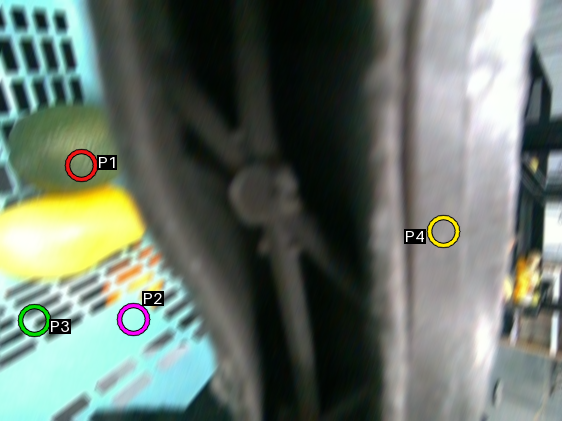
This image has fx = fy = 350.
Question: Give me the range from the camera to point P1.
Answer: The distance between the lens and point P1 is 23.3 centimetres.

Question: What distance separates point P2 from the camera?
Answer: Measured from the camera, point P2 is 24.8 centimetres away.

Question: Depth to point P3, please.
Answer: The range from the camera to point P3 is 23.6 centimetres.

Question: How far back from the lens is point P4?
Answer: The z-distance from the camera to point P4 is 7.0 centimetres.

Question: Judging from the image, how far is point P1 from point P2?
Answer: Taking depth into account, point P1 and point P2 are 11.3 centimetres apart.

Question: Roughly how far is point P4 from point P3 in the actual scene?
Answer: The real-world distance between point P4 and point P3 is approximately 26.9 centimetres.

